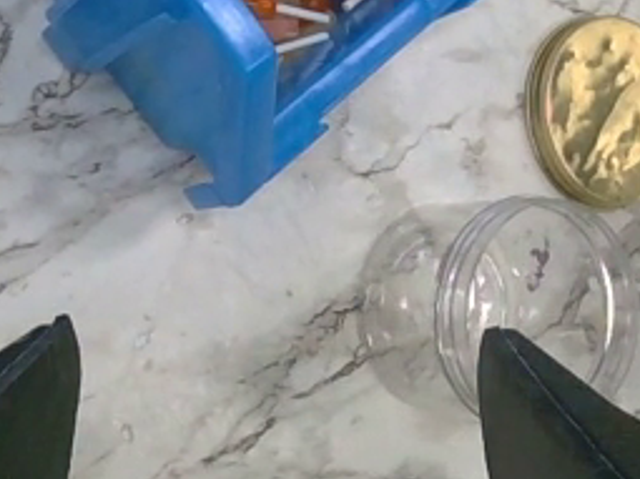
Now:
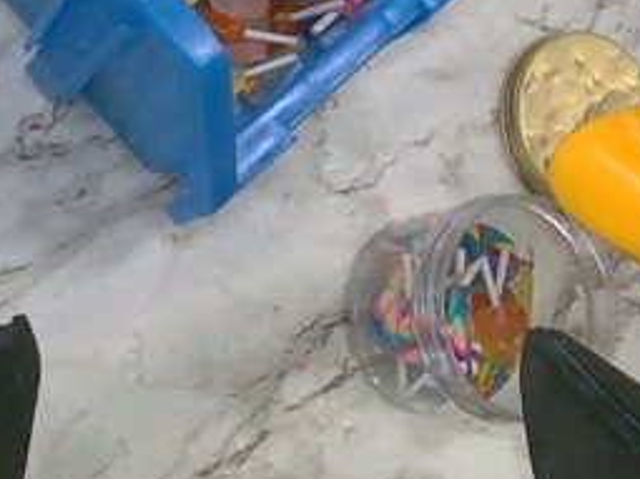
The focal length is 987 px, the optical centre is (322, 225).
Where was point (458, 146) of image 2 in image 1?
[481, 131]
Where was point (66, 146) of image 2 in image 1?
[82, 117]
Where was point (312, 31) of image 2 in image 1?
[343, 7]
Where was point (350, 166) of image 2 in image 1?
[371, 148]
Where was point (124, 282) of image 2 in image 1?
[136, 262]
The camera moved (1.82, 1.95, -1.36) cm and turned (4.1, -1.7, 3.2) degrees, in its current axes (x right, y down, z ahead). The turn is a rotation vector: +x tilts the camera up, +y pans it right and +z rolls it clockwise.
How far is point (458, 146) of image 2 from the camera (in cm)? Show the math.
Same point in image 1: (481, 131)
Lens distortion: small
With the camera's turn undone = (481, 131) rotated by (-4.1, 1.7, -3.2) degrees = (507, 192)
Disparity in x = 507 - 458 = 49 px
Pixels from centre = 507 - 322 = 185 px
Depth = (focal length * move right - pixels from centre * move ahead) / disparity = (987 * 1.82 - 185 * (-1.36)) / 49 = (1796.34 - (-251.6)) / 49 = 2047.94 / 49 = 41.8 cm
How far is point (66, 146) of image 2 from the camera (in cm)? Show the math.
Same point in image 1: (82, 117)
Lens distortion: small
With the camera's turn undone = (82, 117) rotated by (-4.1, 1.7, -3.2) degrees = (110, 201)
Disparity in y = 201 - 146 = 55 px
Pixels from centre = 201 - 225 = -24 px
Depth = (focal length * move down - pixels from centre * move ahead) / disparity = (987 * 1.95 - (-24) * (-1.36)) / 55 = (1924.65 - 32.64) / 55 = 1892.01 / 55 = 34.4 cm
